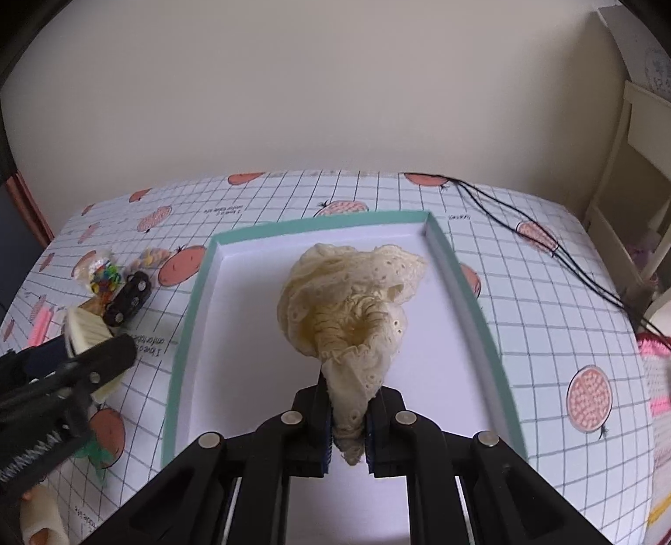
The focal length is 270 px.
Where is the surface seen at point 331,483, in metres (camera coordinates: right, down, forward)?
(-0.004, 0.132, 0.132)

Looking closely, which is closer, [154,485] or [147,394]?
[154,485]

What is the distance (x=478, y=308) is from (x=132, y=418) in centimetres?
30.7

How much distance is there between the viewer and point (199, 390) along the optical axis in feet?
0.591

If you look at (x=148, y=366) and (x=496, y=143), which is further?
(x=496, y=143)

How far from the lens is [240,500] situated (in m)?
0.041

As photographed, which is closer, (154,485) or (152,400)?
(154,485)

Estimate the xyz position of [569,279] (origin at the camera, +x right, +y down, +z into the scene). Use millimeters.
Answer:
(274, 1, 226)

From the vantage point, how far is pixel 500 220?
0.972 ft

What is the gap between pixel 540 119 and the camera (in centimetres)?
29.0

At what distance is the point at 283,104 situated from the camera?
38.3 cm

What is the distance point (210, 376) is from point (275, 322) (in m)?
0.072

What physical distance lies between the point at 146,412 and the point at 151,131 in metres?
0.567

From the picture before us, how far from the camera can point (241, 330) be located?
0.217 m

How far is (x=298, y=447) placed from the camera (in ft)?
0.218

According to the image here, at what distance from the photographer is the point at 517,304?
213mm

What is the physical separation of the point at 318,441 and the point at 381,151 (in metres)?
0.439
